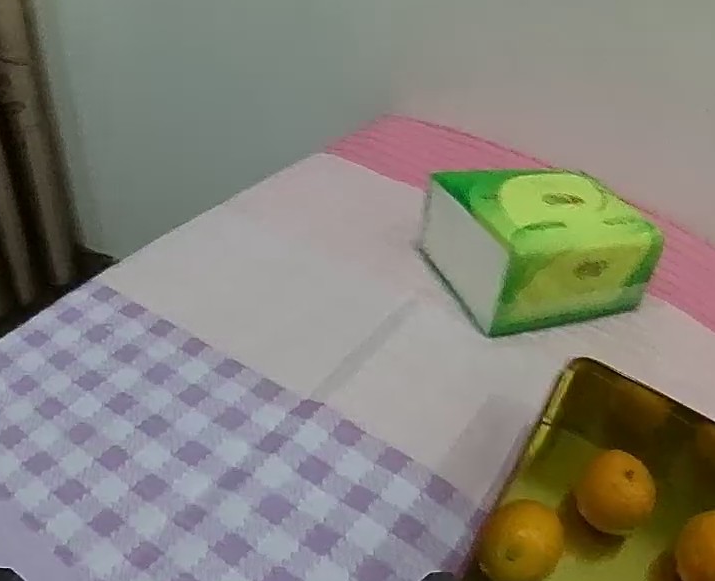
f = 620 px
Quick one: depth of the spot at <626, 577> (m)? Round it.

0.24 meters

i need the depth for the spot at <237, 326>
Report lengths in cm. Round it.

34 centimeters

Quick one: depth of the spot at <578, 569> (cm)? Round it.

24 centimeters

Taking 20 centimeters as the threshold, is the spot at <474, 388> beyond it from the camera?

yes

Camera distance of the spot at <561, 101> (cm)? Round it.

54 centimeters

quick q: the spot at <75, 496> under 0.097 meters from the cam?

no

